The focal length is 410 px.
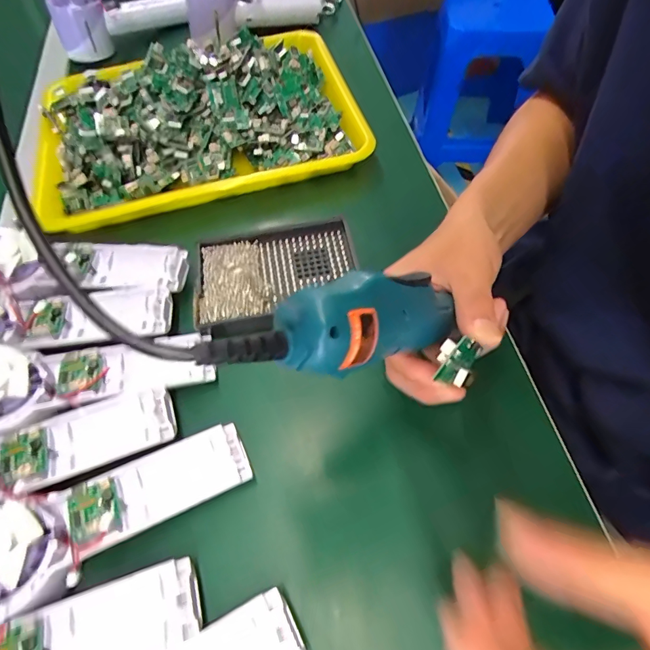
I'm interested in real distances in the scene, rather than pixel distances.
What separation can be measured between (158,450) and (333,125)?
13.96 inches

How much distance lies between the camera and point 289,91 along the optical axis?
424mm

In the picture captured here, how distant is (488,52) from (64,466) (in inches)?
54.40

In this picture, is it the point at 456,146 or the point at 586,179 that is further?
the point at 456,146

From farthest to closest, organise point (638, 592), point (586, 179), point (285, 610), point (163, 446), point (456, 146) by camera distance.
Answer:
1. point (456, 146)
2. point (586, 179)
3. point (163, 446)
4. point (285, 610)
5. point (638, 592)

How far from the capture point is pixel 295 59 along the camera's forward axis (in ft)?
1.517

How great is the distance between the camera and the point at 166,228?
408mm

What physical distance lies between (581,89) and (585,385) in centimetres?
23.5

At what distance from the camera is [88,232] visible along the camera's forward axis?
0.382 meters

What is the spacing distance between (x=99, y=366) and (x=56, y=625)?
6.25 inches

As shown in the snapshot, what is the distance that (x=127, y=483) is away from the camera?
265 mm

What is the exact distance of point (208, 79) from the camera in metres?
0.422

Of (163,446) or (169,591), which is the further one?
(163,446)

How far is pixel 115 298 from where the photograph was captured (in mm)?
327

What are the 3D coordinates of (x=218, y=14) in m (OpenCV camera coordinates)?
(-0.135, -0.396, 0.527)

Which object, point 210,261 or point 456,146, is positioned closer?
point 210,261

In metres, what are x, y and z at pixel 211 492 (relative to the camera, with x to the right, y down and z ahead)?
(-0.072, 0.106, 0.260)

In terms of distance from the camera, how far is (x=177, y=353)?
0.467ft

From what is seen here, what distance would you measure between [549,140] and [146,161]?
14.46 inches

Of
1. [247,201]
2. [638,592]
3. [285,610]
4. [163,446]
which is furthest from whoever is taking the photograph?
[247,201]

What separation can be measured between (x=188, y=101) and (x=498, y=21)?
4.461 feet

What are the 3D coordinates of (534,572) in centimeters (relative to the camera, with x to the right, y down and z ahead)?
(8.6, 10.2, 16.9)

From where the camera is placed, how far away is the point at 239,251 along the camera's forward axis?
0.363 m
